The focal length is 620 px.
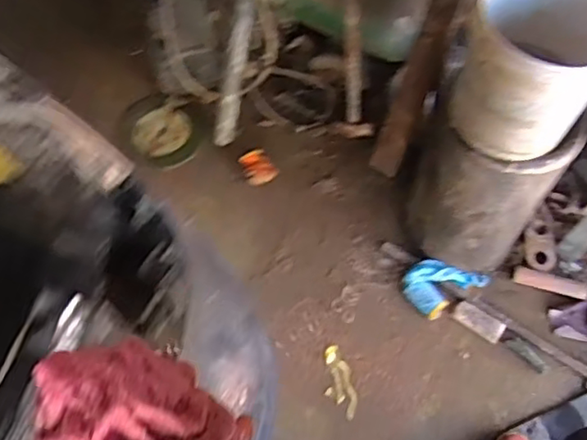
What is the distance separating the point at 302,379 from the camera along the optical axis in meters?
1.475

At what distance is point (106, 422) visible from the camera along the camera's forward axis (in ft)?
1.112

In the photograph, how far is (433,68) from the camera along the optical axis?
4.608 feet

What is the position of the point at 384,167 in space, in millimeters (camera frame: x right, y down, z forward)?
(242, -138, 1637)

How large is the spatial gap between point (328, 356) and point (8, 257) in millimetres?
1058

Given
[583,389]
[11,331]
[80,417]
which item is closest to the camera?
[80,417]

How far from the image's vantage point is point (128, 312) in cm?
75.2

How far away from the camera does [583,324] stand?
4.883ft

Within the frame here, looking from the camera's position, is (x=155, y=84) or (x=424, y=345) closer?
(x=424, y=345)

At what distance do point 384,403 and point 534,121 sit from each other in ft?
2.509

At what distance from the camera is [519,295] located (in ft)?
5.029

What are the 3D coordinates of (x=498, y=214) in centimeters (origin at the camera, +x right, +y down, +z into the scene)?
(43.5, -1.2, 129.4)

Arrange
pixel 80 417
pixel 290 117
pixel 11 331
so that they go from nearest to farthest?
1. pixel 80 417
2. pixel 11 331
3. pixel 290 117

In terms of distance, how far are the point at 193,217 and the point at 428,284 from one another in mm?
622

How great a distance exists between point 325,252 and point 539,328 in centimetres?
57.5

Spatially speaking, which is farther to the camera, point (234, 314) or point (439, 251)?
point (439, 251)

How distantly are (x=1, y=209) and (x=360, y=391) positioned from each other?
1104 mm

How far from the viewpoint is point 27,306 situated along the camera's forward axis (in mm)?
543

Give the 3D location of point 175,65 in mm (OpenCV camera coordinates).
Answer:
(-301, -399, 1665)

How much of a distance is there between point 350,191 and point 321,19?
0.451 metres

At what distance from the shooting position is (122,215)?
78.5 centimetres

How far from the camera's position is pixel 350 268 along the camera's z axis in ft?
5.198

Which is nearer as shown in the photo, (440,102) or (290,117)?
(440,102)
